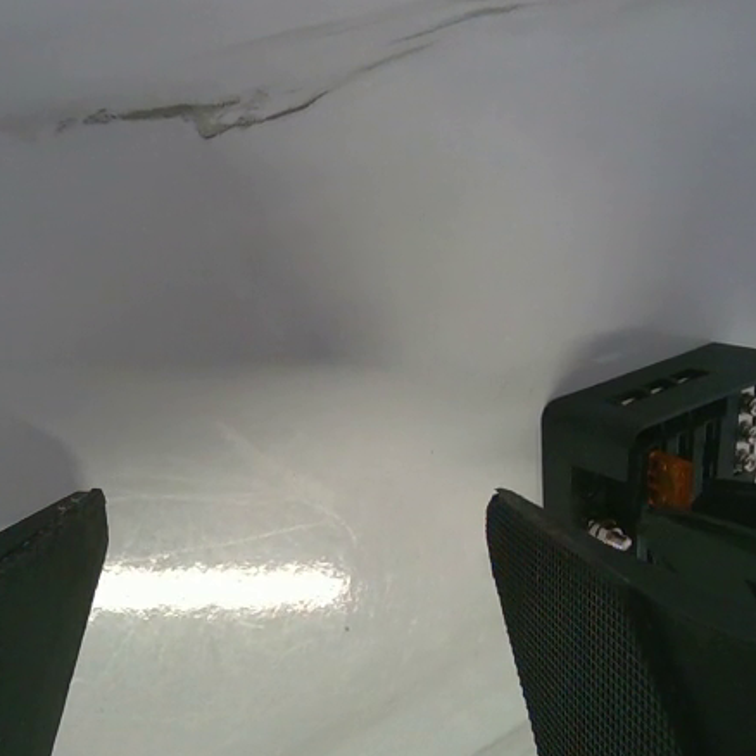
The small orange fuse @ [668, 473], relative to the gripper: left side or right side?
Right.
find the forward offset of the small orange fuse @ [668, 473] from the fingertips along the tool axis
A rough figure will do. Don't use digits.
Three centimetres.
